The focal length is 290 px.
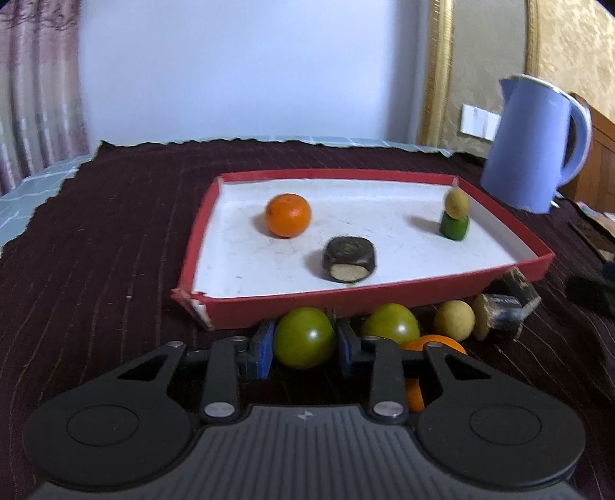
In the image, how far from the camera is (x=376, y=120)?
32.67 inches

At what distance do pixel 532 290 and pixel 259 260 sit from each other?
0.728 ft

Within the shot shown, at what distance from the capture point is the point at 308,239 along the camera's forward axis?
262 millimetres

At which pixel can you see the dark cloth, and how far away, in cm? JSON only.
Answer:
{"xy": [96, 239], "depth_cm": 24.6}

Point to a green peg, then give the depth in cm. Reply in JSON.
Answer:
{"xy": [455, 214], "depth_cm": 25.1}

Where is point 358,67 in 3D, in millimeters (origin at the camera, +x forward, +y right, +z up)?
(732, 163, 575)

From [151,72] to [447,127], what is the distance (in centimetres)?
97.5

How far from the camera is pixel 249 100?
0.803 m

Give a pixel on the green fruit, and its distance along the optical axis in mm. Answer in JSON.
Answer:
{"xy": [304, 337], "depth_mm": 130}

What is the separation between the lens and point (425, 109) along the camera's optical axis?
698 mm

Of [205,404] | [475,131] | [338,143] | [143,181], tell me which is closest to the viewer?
[205,404]

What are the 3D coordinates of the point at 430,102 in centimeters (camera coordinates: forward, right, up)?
(67.9, 35.7, 43.7)

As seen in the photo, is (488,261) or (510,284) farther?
(488,261)

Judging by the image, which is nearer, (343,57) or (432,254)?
(432,254)

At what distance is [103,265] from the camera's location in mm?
212

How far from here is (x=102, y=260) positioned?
0.718 ft

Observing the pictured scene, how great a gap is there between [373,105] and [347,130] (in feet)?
0.394

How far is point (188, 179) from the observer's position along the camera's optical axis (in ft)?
1.236

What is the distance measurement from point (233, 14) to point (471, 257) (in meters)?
0.921

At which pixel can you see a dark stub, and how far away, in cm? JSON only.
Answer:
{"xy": [349, 260], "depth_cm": 20.4}

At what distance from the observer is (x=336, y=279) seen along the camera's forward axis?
217 millimetres
